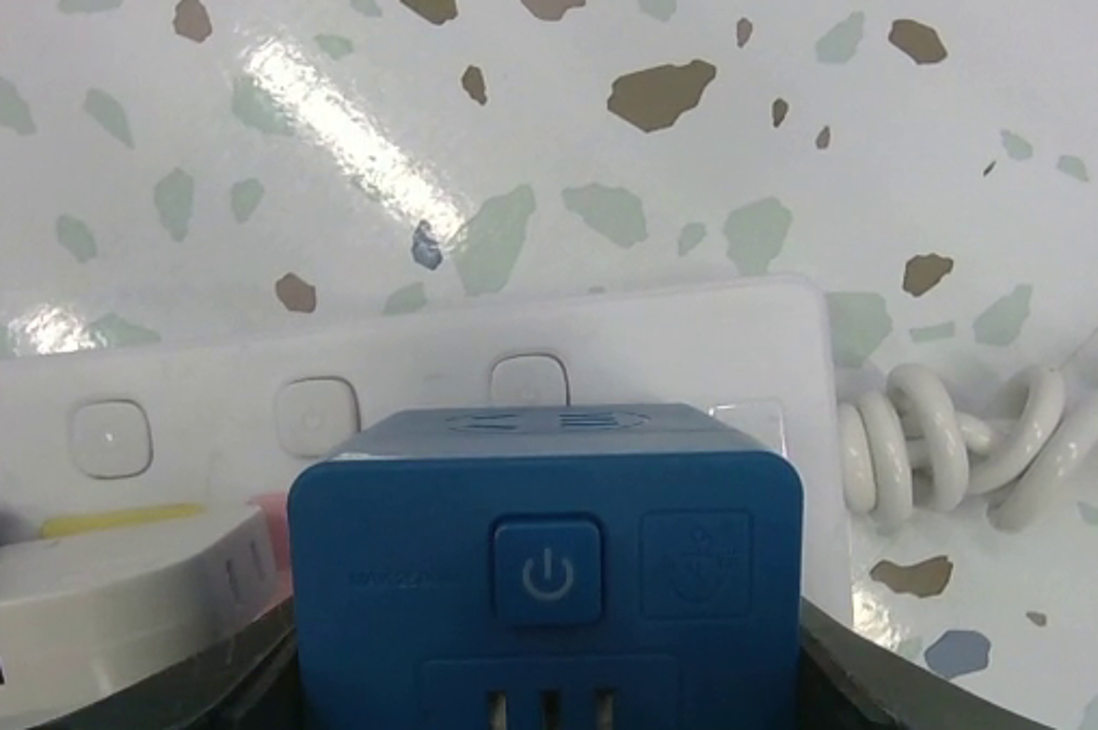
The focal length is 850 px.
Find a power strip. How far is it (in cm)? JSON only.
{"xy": [52, 623], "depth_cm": 11.3}
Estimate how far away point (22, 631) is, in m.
0.11
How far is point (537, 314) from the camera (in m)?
0.18
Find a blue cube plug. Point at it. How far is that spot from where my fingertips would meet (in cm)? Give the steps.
Where the fingertips would meet: at (549, 581), depth ≈ 14.9 cm
Blue cube plug: at (547, 597), depth ≈ 9.4 cm
Forward = object depth - fingertip depth = 9.4 - 14.9 = -5.5 cm
Right of the fingertips ≈ 0.0 cm
Down from the fingertips ≈ -0.5 cm
Distance = √(forward² + right² + down²) = √((-5.5)² + 0.0² + (-0.5)²) = 5.5 cm
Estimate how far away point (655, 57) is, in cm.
19.1
